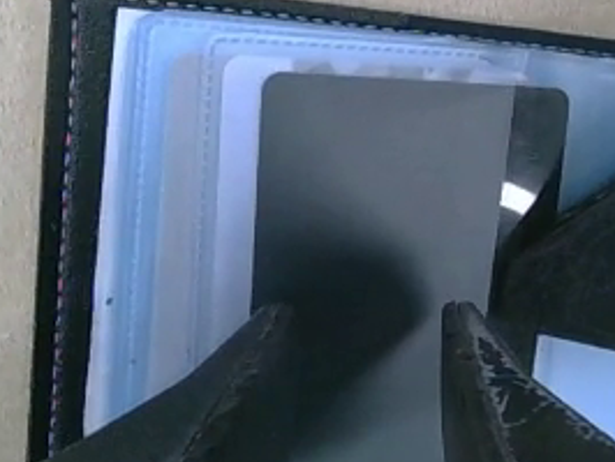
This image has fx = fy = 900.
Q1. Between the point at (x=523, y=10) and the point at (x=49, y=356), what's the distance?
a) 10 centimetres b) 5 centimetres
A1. a

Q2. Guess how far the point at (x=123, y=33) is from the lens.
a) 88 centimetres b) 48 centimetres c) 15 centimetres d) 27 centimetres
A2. c

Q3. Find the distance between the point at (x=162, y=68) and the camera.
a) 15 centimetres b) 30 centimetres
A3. a

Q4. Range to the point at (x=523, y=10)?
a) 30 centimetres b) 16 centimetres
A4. b

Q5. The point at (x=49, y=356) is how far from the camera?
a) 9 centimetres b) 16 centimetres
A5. b

